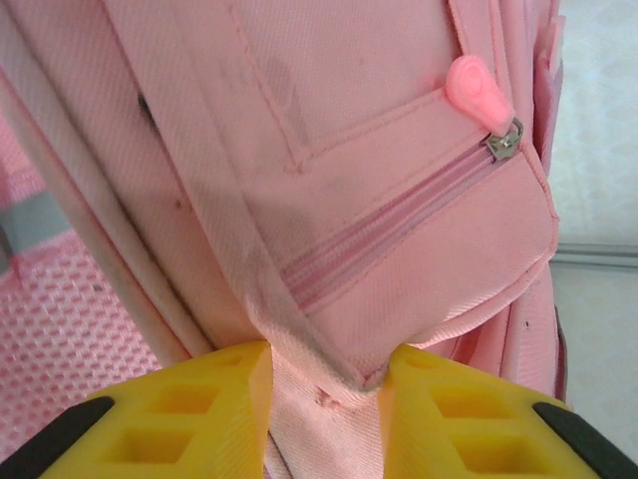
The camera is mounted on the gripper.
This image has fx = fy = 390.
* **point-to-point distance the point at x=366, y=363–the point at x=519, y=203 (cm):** 8.5
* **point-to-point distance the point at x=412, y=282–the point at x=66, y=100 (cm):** 9.0
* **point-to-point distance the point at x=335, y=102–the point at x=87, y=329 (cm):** 9.3
